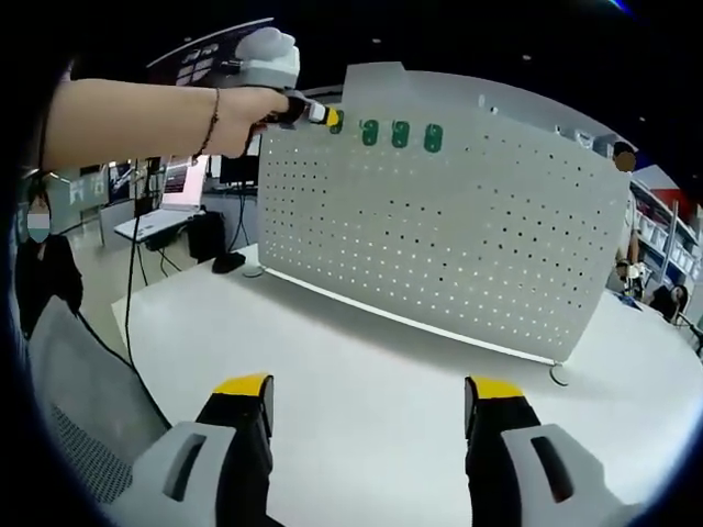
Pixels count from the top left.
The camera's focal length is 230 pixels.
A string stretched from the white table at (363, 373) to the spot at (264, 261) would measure 38cm.
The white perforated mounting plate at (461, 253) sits 33cm from the camera.
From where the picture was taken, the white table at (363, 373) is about 29cm away.
